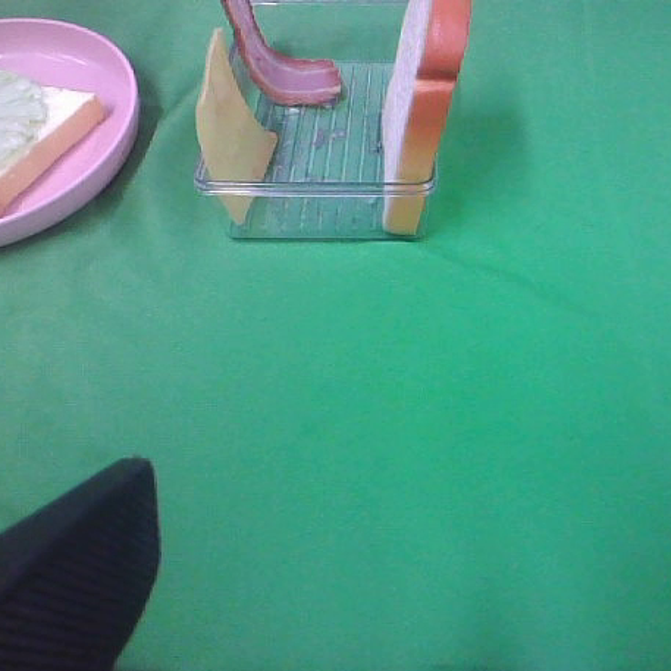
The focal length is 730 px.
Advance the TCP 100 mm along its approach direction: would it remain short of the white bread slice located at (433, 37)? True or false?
true
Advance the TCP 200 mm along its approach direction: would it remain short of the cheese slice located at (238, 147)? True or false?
true
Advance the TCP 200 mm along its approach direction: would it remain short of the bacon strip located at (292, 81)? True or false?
true
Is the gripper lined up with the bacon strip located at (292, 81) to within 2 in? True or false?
false
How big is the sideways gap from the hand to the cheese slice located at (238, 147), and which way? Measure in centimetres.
10.5 cm left or so.
